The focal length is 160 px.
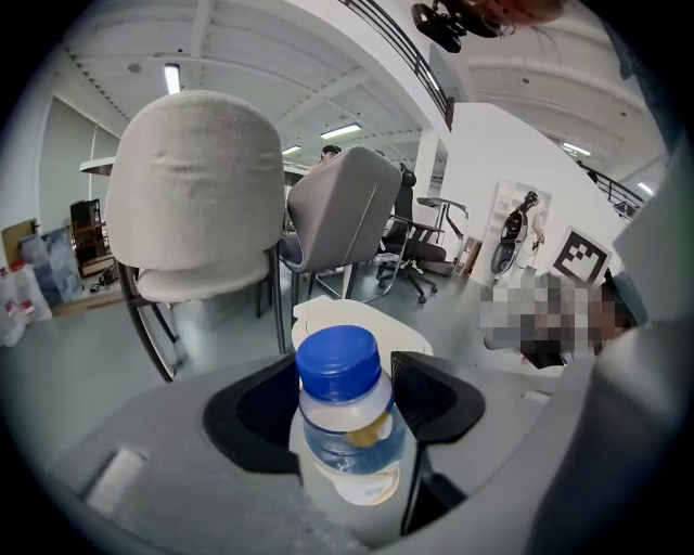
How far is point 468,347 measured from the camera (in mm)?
881

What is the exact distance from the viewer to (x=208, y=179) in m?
0.170

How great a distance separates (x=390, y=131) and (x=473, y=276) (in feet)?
11.791

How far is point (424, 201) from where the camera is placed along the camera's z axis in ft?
7.033

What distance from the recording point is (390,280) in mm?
1669

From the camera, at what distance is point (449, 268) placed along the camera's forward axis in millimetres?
2139

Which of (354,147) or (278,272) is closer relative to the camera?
(354,147)

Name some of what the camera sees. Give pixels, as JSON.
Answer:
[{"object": "clear plastic bottle", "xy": [345, 434]}]

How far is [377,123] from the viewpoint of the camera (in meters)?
2.743

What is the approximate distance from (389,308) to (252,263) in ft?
3.319

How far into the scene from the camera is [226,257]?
268 millimetres

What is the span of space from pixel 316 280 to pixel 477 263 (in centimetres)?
275.7

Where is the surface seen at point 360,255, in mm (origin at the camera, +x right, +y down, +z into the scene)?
(61, -76, 685)

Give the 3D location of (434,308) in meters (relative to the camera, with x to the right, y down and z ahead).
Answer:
(0.768, 0.308, 1.307)

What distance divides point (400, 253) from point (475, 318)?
0.941m

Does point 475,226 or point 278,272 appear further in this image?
point 475,226

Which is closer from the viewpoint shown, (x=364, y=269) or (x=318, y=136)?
(x=364, y=269)

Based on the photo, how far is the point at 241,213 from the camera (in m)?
0.247
